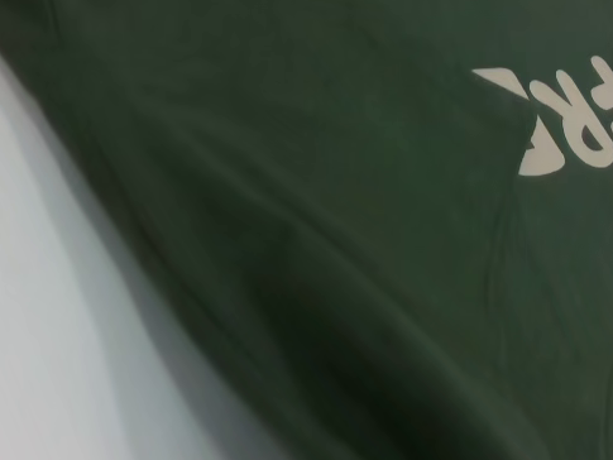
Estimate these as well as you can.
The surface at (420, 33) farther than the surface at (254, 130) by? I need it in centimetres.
7.0 centimetres
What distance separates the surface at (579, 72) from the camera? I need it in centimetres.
37.2 centimetres
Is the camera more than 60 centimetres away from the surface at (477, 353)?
no
